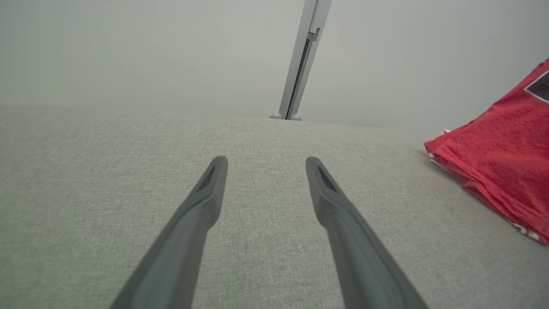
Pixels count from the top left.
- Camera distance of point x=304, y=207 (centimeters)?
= 20.8
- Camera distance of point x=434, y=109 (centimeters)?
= 80.0
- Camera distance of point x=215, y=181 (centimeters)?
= 8.6
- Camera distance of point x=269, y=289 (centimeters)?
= 14.3
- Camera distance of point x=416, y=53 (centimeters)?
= 65.8
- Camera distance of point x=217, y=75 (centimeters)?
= 59.3
